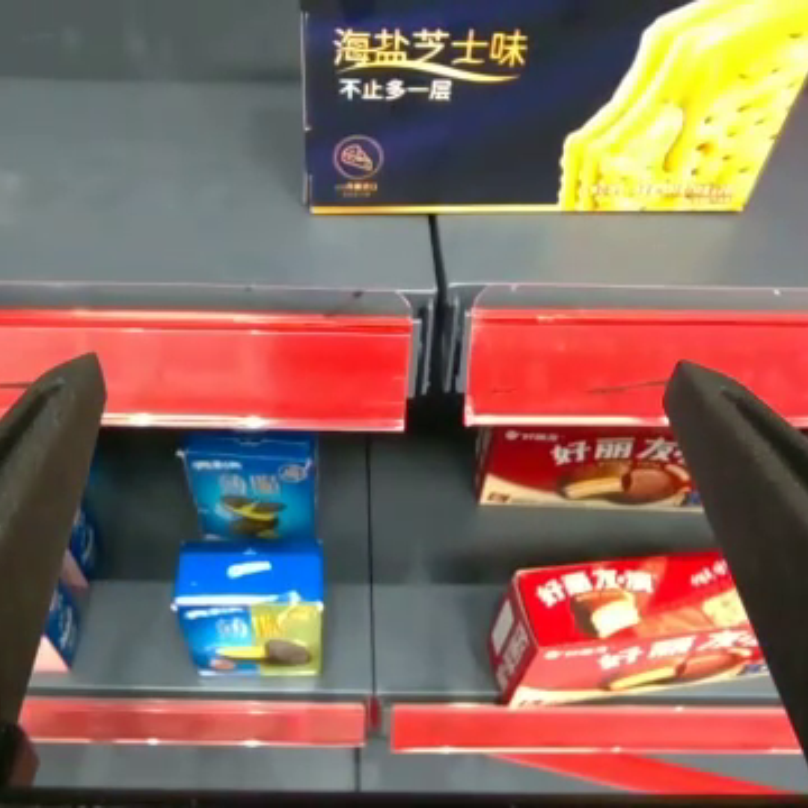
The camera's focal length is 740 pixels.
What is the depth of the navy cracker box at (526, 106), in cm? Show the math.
True size ~ 15.7 cm
Endpoints: (306, 106), (791, 106)
Apparent size = 791 - 306 = 485 px
Distance = focal length * true size / apparent size = 740 * 15.7 / 485 = 24.0 cm
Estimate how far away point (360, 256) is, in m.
0.257
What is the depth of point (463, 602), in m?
0.605
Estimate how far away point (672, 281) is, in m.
0.244
